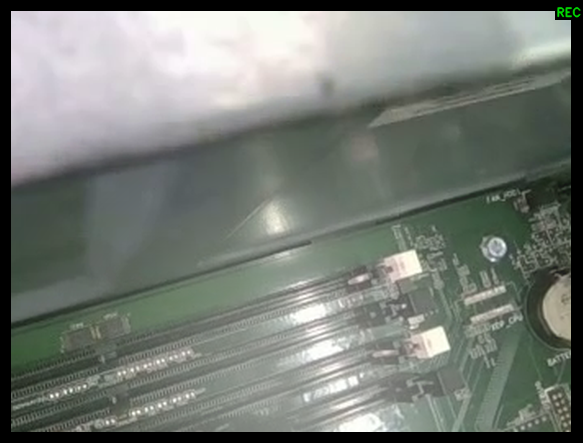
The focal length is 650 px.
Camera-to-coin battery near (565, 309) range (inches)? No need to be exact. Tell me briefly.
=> Close to 8 in.
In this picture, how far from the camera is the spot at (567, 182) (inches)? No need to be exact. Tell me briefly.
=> Approximately 8 in.
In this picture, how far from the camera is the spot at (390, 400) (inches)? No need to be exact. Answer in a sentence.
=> Its depth is about 7 in.
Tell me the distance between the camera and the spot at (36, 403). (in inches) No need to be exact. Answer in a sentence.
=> I'd say 6 in.
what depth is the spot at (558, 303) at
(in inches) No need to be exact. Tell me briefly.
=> Somewhere near 8 in.
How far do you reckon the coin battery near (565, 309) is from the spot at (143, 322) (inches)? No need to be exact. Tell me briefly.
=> About 5 in.
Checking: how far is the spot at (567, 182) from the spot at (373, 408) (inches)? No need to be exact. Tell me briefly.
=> ~4 in
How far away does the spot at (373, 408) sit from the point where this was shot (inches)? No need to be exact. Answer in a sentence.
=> It's 7 in away.
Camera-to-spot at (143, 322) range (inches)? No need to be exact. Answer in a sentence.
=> The spot at (143, 322) sits about 6 in away.
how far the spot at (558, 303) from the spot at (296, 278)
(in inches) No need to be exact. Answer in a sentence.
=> It's about 3 in.
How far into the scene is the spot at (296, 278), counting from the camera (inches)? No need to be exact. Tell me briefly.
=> Depth: 7 in.
